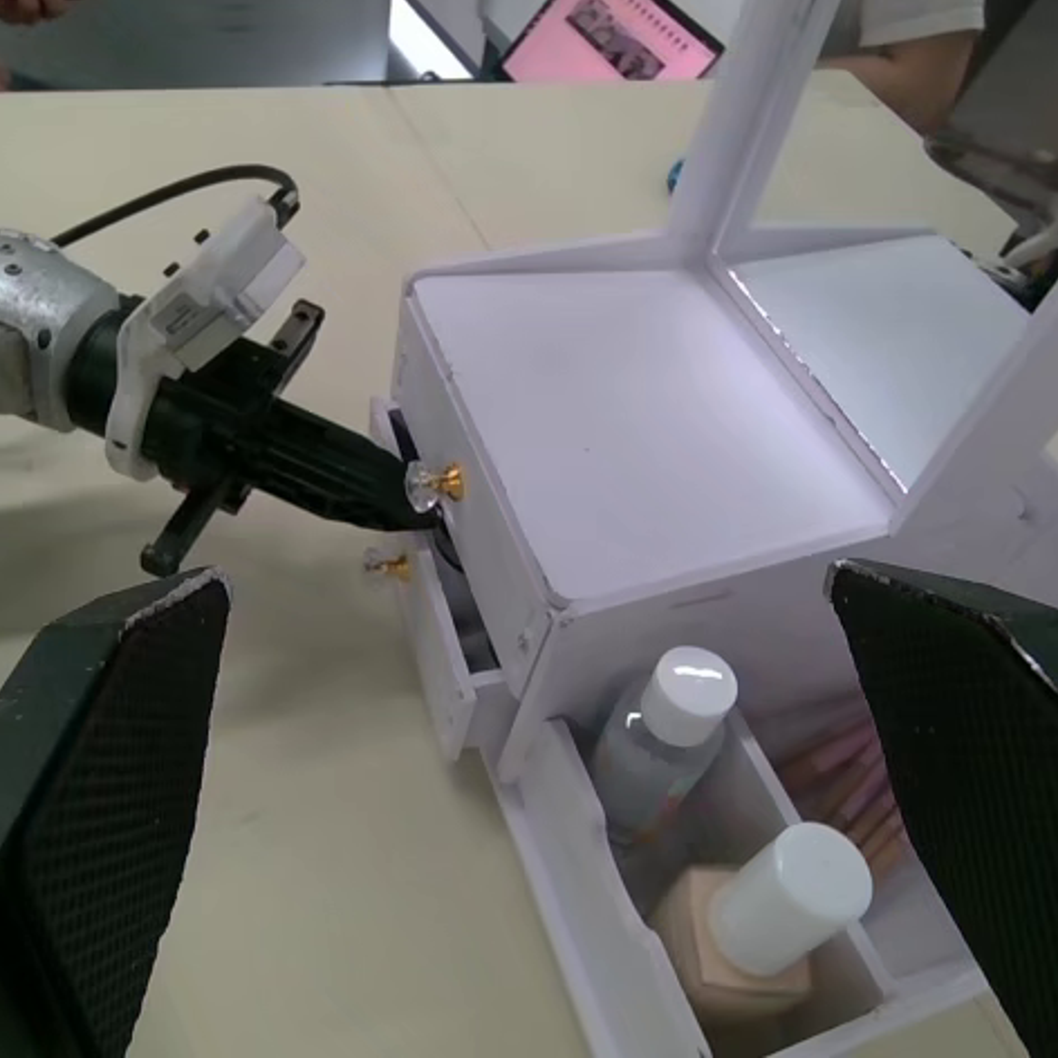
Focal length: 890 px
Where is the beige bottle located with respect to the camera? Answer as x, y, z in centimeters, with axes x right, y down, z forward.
(7.6, 11.2, 23.4)
